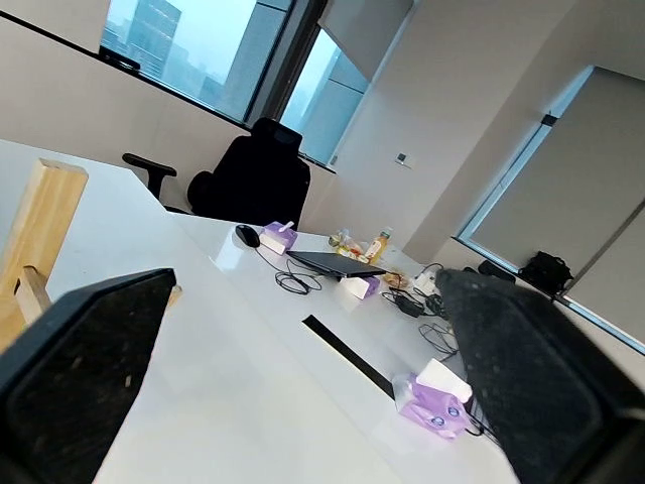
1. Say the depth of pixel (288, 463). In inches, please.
approximately 15.1 in
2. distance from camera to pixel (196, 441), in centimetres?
approximately 35.1 cm
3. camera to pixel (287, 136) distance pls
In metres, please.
approximately 1.557 m
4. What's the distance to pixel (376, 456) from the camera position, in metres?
approximately 0.463 m
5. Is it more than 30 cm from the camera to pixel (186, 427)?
yes
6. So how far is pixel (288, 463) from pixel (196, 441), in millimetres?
approximately 118 mm
